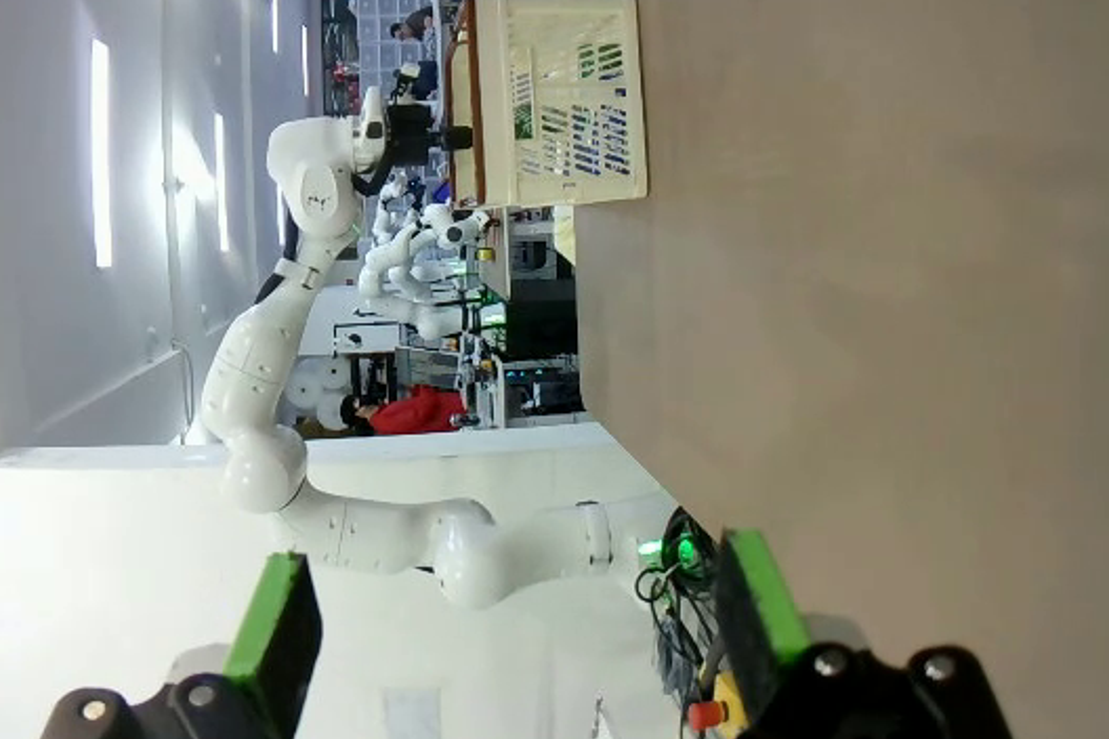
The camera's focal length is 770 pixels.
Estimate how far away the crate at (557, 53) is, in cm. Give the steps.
Physical span ≈ 18.2 cm
Edges: (478, 99), (642, 91)
Span in the image = √((642 - 478)² + (99 - 91)²) = 164 px
Distance = focal length · physical span / span in the image = 770 · 18.2 / 164 = 85.5 cm
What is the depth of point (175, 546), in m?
1.527
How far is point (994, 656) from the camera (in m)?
0.294
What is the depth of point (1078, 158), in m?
0.240
